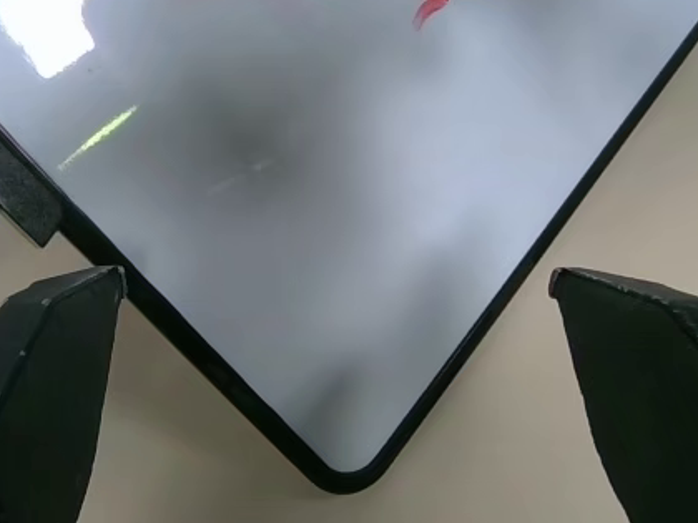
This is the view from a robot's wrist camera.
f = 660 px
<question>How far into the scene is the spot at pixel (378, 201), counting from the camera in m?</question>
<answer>roughly 0.148 meters</answer>
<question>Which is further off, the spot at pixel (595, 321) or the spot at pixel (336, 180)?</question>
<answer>the spot at pixel (336, 180)</answer>
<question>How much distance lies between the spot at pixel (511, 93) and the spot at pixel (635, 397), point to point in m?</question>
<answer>roughly 0.100 meters</answer>
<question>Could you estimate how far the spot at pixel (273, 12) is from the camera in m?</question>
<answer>roughly 0.133 meters</answer>
